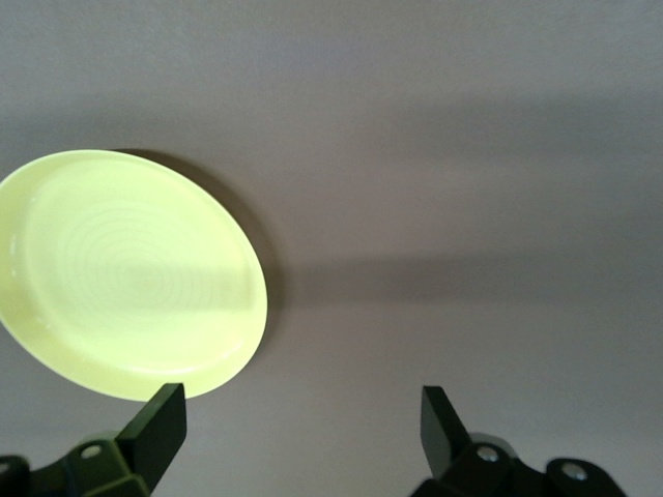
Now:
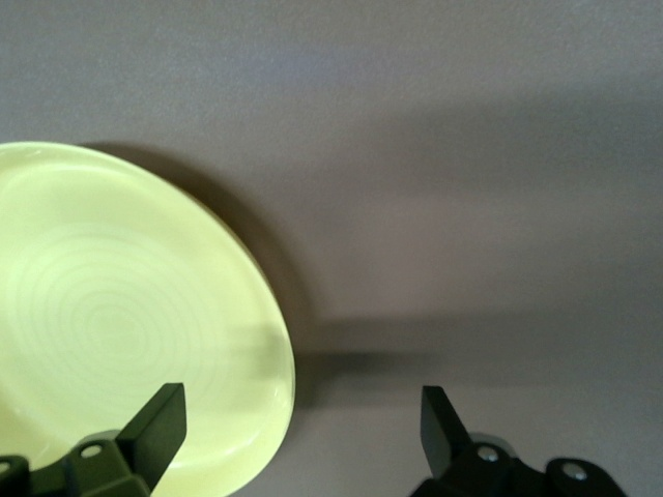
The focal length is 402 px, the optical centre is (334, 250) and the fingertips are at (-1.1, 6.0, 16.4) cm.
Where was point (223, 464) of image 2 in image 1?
[215, 366]
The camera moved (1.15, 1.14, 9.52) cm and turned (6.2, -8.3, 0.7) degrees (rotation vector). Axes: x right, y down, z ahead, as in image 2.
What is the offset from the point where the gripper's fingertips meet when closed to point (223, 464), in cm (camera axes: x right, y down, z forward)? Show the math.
Same point in image 1: (215, 366)
Lens distortion: small
Without the rotation = (215, 366) rotated by (-6.2, 8.3, -0.7) degrees = (275, 411)
Disparity in y = 411 - 464 = -53 px
Pixels from centre = 411 - 250 = 161 px
Depth = (focal length * move down - pixels from centre * move ahead) / disparity = (402 * 1.14 - 161 * 9.52) / (-53) = (458.28 - 1532.72) / (-53) = -1074.44 / (-53) = 20.3 cm
Right of the camera = (x - centre x) * depth / focal length = (223 - 334) * 20.3 / 402 = -5.6 cm
Down from the camera = (y - centre y) * depth / focal length = (464 - 250) * 20.3 / 402 = 10.8 cm
Offset = (right, down, depth) - fingertips = (-5.6, 10.8, 20.3) - (-1.1, 6.0, 16.4) = (-4.5, 4.8, 3.9) cm
Between the fingers? no
